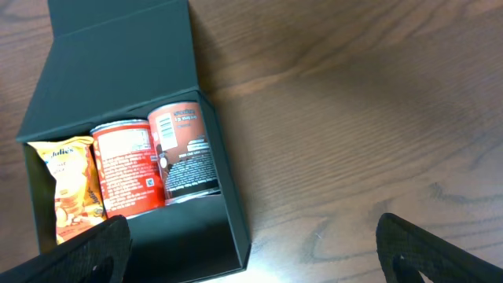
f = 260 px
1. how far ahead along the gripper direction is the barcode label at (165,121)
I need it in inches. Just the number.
7
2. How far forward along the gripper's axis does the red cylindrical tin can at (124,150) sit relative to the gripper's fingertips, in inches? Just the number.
7
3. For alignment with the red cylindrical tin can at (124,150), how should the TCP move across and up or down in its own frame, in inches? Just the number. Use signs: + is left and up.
(5, -2)
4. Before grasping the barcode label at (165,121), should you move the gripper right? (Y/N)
N
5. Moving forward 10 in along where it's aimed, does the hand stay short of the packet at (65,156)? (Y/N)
N
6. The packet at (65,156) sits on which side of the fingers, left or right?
left
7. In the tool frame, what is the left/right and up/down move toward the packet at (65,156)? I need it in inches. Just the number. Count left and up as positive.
(8, -2)
